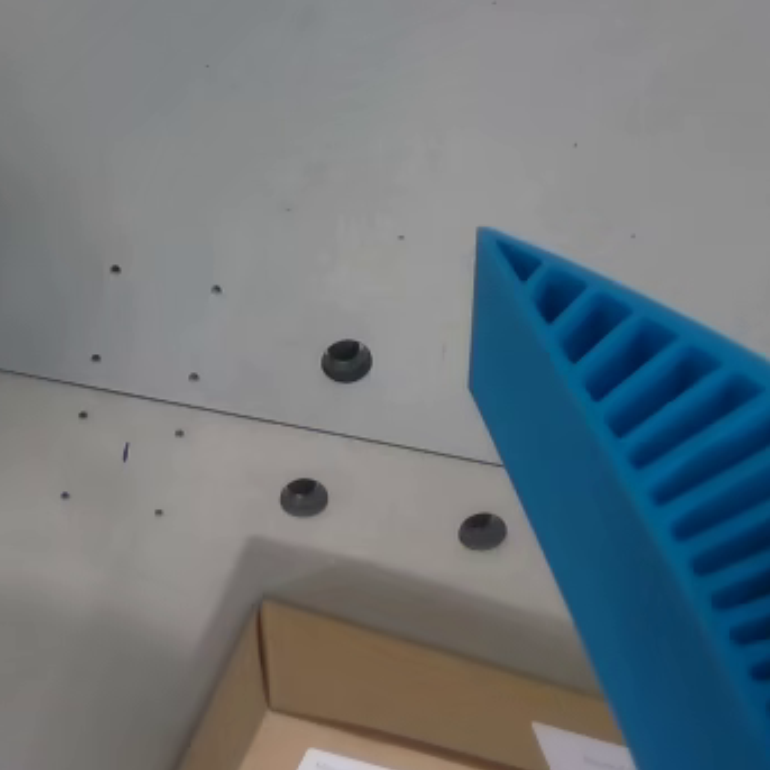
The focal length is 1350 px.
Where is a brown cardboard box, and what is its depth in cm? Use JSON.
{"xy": [393, 706], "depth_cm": 50.0}
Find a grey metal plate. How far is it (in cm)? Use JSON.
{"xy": [371, 43], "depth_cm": 43.7}
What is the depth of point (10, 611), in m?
0.535
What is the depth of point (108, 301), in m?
0.476
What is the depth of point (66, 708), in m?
0.556
